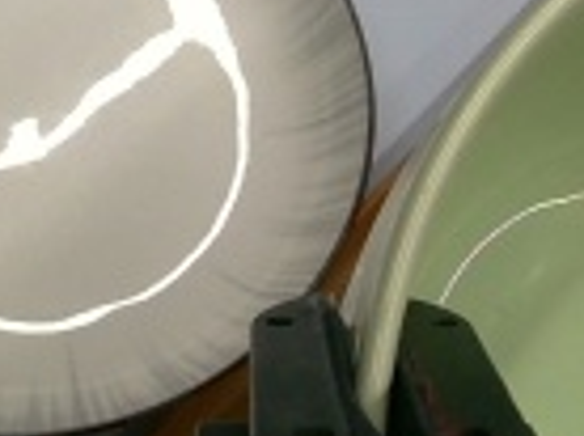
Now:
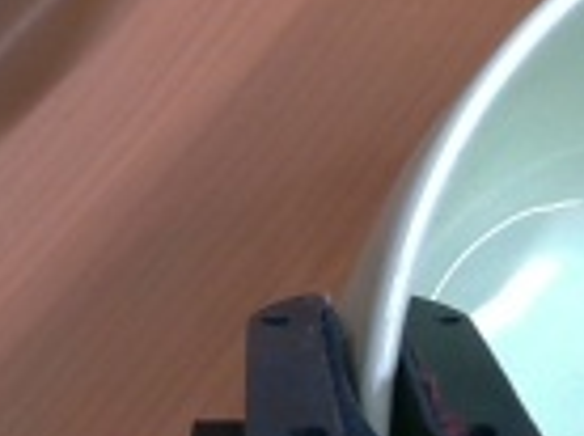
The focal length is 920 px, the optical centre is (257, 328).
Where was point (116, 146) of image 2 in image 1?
hidden
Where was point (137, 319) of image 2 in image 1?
out of view
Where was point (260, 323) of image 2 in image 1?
on the gripper
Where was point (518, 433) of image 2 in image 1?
on the gripper
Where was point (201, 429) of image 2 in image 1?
on the gripper
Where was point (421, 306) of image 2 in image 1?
on the gripper
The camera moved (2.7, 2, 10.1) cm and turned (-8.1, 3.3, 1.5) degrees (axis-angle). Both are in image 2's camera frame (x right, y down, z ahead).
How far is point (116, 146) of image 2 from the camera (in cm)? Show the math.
Same point in image 1: hidden, so can't triangulate
Depth by eye: about 14.8 cm
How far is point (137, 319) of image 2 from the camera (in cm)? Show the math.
Same point in image 1: out of view, so can't triangulate
Depth by eye: about 14.5 cm
